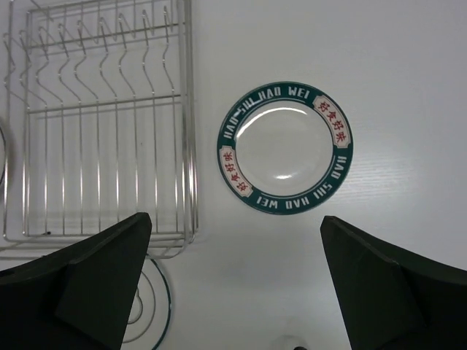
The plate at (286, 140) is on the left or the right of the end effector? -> right
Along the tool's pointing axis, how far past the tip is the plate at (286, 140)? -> 219 mm
